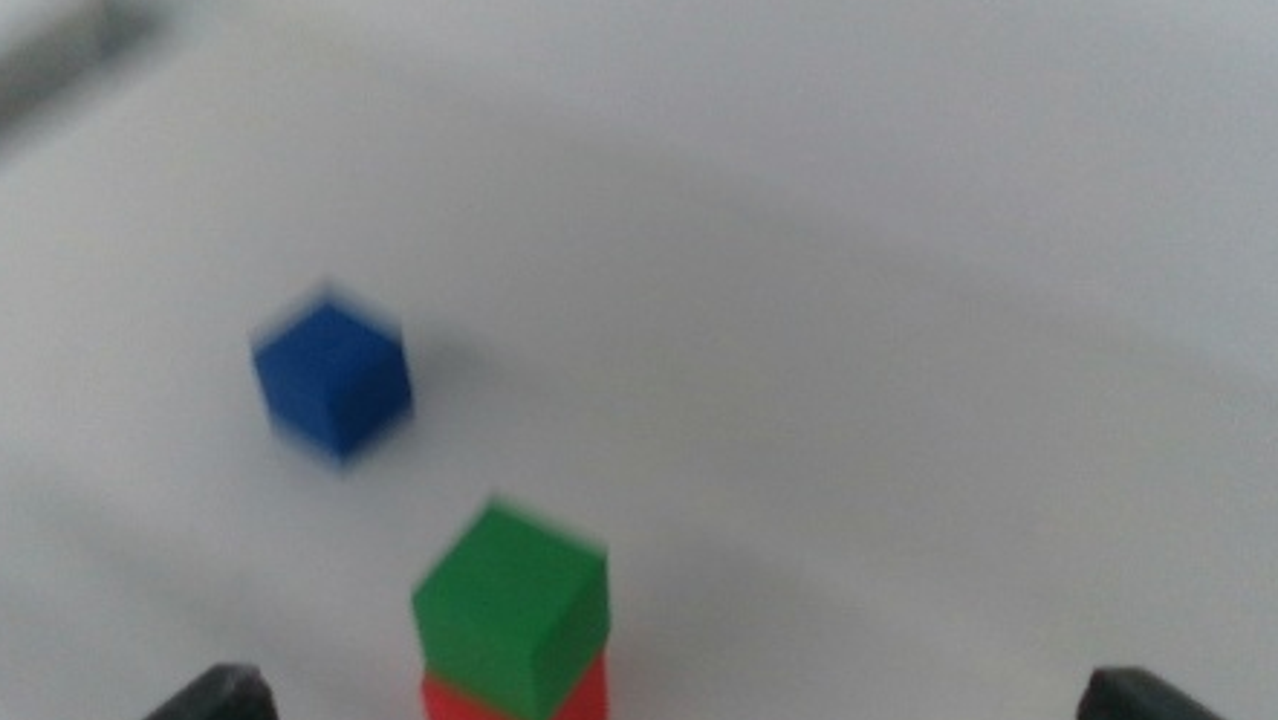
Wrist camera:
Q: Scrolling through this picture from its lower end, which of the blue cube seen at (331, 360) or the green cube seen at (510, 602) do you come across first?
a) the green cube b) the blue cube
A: a)
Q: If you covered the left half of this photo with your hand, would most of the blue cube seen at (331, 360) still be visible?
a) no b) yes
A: a)
